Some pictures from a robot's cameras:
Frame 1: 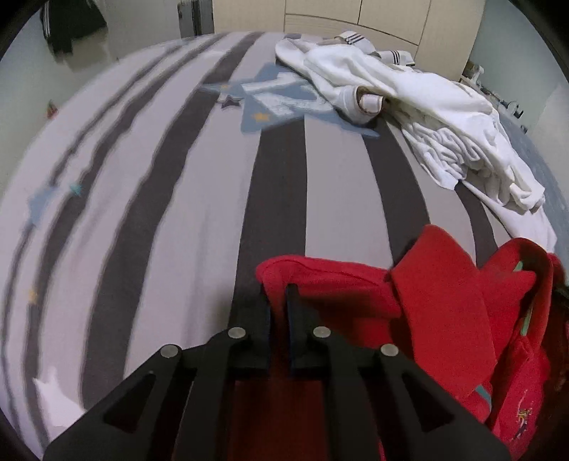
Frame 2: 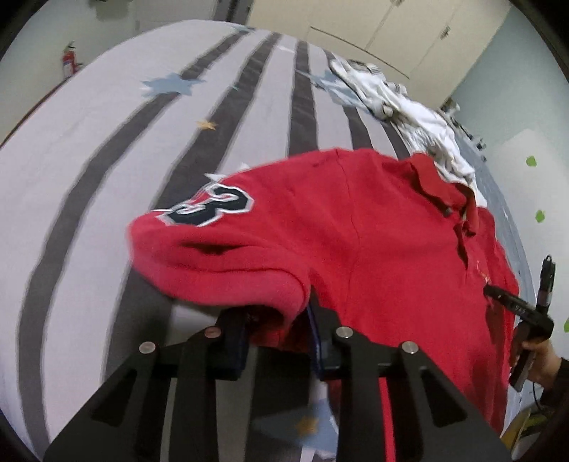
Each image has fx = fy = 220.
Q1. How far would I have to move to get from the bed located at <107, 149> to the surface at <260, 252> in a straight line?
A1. 20.4 cm

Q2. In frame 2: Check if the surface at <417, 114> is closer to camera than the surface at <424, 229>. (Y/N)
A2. N.

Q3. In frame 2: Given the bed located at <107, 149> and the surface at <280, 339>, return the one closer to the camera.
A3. It's the surface at <280, 339>.

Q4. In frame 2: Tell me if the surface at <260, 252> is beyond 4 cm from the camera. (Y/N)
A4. Y.

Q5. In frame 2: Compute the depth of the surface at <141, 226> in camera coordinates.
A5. 12.1 cm, roughly.

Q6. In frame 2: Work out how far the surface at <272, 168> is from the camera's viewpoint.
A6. It's roughly 18.0 cm from the lens.

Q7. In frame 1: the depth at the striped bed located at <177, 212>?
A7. Close to 13.8 cm.

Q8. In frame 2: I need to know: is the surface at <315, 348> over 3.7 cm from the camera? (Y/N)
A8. Y.

